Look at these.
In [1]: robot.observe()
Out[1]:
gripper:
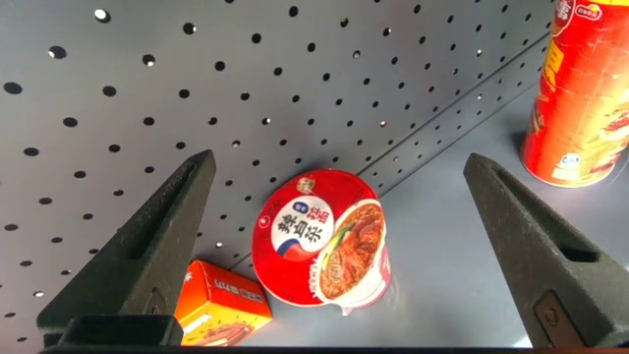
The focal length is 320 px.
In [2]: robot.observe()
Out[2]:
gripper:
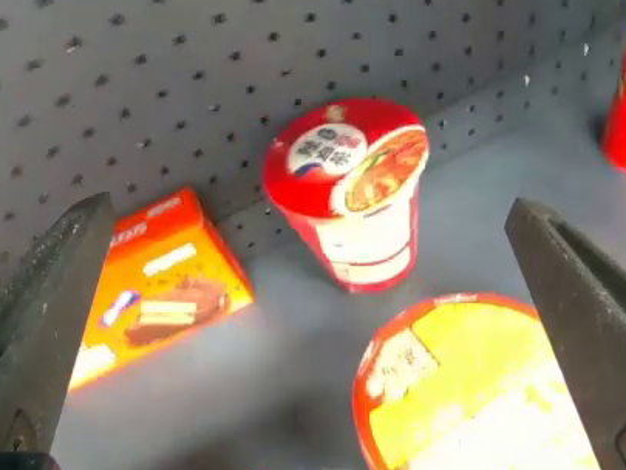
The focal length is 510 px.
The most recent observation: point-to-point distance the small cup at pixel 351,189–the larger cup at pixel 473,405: 0.13 meters
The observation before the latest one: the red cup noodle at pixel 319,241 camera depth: 0.22 meters
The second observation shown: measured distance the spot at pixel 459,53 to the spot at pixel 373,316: 0.19 meters
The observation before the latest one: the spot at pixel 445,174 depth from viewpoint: 0.33 meters
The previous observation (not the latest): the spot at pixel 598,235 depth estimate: 0.25 meters
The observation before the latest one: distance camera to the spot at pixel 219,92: 0.18 meters
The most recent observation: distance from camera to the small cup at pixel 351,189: 0.29 meters
